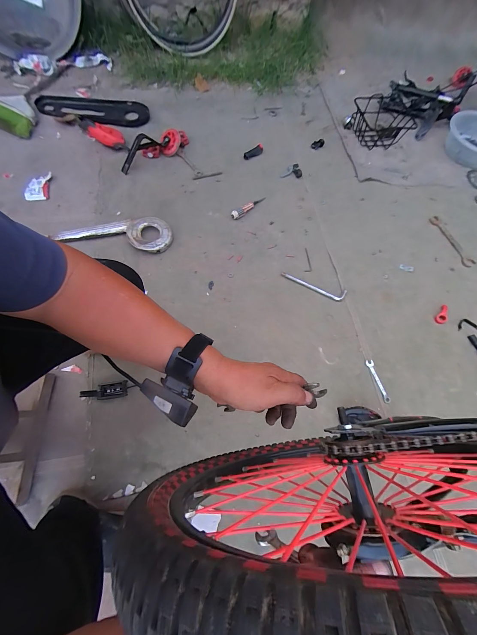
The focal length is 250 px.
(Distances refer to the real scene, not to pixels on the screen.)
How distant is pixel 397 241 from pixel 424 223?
6.26 inches

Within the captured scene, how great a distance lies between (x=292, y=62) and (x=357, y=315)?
1386 millimetres

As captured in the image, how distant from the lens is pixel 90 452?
670 millimetres

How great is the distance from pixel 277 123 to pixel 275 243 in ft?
2.29

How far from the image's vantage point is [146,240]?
923 mm

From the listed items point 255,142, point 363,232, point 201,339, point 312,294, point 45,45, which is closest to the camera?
point 201,339

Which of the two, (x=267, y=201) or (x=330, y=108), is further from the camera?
(x=330, y=108)

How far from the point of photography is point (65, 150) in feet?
3.58

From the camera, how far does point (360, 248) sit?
1.00 meters

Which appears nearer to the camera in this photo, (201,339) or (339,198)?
(201,339)

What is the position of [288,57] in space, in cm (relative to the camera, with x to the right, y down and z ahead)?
(27.0, -139.6, 134.1)

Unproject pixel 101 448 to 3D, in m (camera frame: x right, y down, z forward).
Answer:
(-0.370, 0.355, 0.677)

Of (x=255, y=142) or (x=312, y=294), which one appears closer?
(x=312, y=294)

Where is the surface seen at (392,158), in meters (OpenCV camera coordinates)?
(0.726, -0.750, 1.180)

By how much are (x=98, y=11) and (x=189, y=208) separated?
150.3 cm

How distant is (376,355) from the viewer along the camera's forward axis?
0.86 m

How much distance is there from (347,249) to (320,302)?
27.3 cm

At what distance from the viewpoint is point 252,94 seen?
4.232ft

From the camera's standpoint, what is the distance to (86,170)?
3.488ft

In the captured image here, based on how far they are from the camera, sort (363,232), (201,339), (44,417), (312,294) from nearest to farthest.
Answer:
(201,339) → (44,417) → (312,294) → (363,232)

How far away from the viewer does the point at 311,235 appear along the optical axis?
1009mm

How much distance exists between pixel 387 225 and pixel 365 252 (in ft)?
0.60

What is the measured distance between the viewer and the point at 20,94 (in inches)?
47.62
